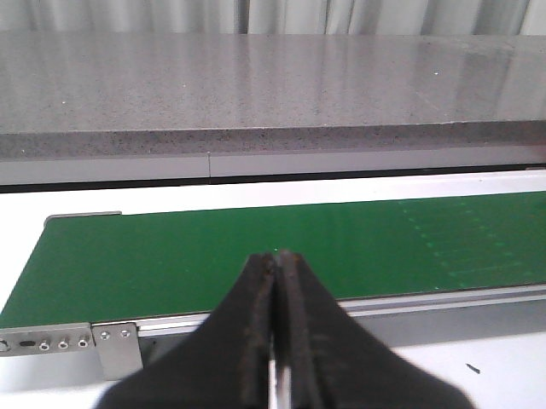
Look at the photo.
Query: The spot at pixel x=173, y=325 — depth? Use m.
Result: around 0.349 m
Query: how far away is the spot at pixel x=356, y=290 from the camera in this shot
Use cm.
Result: around 37.7 cm
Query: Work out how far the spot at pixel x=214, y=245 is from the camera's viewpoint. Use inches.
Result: around 16.7 in
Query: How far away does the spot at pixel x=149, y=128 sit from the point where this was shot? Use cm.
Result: around 59.6 cm
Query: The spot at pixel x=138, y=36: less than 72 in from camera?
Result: yes
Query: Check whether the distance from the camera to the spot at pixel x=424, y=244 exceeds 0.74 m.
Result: no
